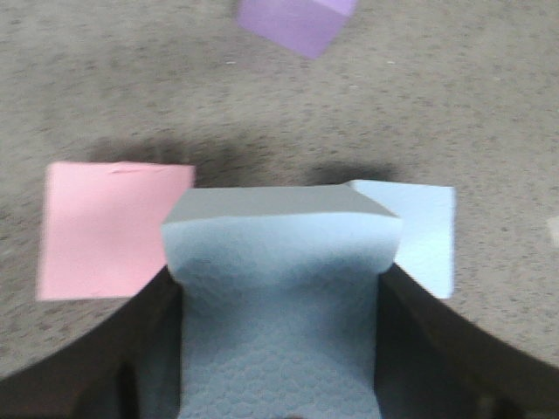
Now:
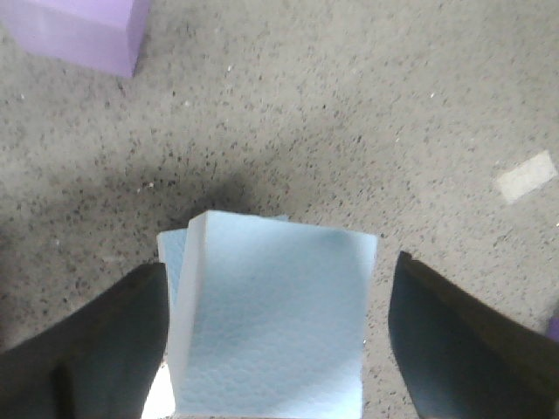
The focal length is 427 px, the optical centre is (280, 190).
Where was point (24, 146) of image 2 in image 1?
[227, 102]
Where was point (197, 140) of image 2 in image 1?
[357, 119]
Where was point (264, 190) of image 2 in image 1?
[406, 171]
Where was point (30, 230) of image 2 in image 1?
[220, 172]
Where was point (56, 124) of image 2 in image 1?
[252, 89]
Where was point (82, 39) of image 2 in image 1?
[298, 21]
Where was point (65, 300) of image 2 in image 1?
hidden
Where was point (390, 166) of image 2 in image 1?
[518, 169]
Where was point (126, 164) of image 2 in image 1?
[299, 131]
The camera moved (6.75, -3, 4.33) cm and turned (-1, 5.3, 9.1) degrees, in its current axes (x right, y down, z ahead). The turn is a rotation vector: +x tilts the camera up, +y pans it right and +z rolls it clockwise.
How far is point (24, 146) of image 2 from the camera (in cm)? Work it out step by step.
In image 1: (227, 102)
Lens distortion: small
Without the rotation = (227, 102) rotated by (1, -5.3, -9.1) degrees = (172, 105)
Parallax in x = 172 - 24 = 148 px
Pixels from centre = 172 - 280 = -108 px
Depth = (focal length * move right - pixels from centre * move ahead) / parallax = (427 * 6.75 - (-108) * 4.33) / 148 = (2882.25 - (-467.64)) / 148 = 3349.89 / 148 = 22.6 cm
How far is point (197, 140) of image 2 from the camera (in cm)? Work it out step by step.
In image 1: (357, 119)
Lens distortion: small
Without the rotation = (357, 119) rotated by (1, -5.3, -9.1) degrees = (304, 104)
Parallax in x = 304 - 197 = 107 px
Pixels from centre = 304 - 280 = 24 px
Depth = (focal length * move right - pixels from centre * move ahead) / parallax = (427 * 6.75 - 24 * 4.33) / 107 = (2882.25 - 103.92) / 107 = 2778.33 / 107 = 26.0 cm
